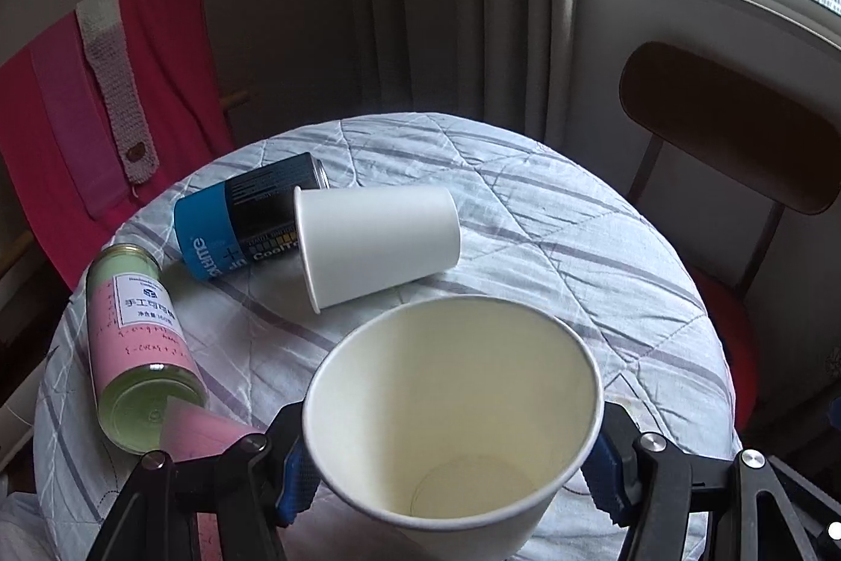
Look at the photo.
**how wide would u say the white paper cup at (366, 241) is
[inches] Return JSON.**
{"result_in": 2.2}

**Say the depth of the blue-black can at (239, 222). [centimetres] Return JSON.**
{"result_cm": 21.0}

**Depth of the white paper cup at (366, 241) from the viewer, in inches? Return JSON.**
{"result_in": 7.3}

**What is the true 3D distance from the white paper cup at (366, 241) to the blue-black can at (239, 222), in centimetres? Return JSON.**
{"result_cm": 9.8}

